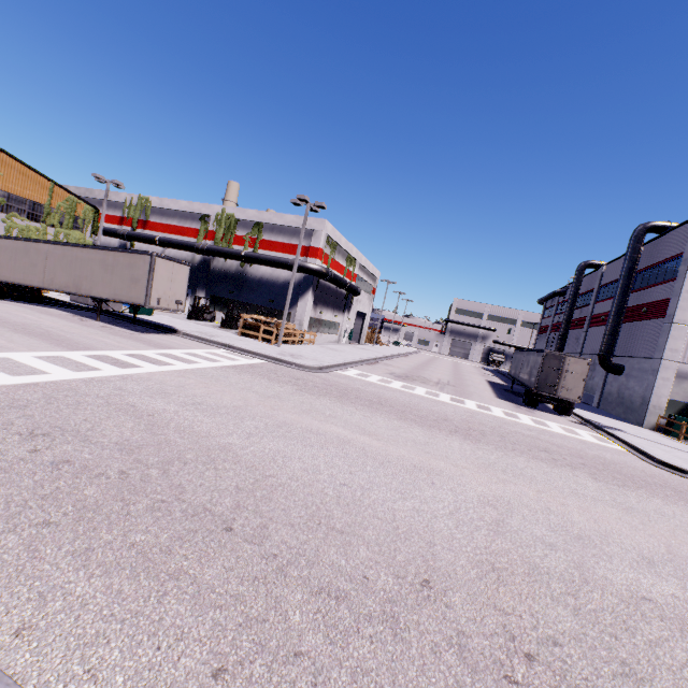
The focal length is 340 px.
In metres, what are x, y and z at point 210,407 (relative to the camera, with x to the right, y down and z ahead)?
(-3.50, 1.67, 8.98)

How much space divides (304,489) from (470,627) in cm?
304

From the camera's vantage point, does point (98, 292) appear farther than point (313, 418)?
Yes

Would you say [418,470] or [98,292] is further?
[98,292]

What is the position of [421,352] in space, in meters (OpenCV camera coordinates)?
(17.32, 1.79, 76.44)

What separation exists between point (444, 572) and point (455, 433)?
25.5ft

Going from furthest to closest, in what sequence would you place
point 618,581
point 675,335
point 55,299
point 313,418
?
point 55,299 > point 675,335 > point 313,418 > point 618,581

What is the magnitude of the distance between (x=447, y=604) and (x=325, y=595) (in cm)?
148

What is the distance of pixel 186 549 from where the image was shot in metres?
3.98

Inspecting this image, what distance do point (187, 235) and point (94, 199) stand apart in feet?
45.5

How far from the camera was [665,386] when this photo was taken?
76.6 ft

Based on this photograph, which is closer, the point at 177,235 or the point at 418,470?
the point at 418,470

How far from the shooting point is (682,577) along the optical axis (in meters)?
5.80

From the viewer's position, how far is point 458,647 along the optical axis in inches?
137

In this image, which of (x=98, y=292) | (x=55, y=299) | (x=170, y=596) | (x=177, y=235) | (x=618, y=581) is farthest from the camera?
(x=177, y=235)

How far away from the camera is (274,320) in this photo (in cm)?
2497

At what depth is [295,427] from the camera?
8961 millimetres

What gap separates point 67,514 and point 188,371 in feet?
28.2

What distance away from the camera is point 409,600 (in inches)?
156

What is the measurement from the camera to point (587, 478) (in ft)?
33.3

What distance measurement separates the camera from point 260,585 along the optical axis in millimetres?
3715

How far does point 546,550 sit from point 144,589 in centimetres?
588

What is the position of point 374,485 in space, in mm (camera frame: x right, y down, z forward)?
(594, 2742, 6672)
